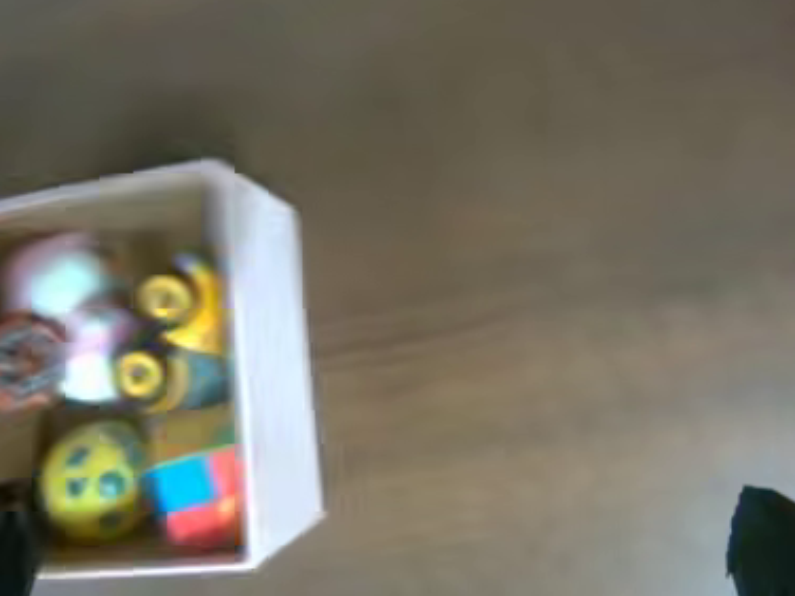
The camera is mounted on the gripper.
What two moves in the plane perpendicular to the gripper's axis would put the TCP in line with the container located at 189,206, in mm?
left by 100, down by 51
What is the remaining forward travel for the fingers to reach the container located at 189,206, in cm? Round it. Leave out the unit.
29
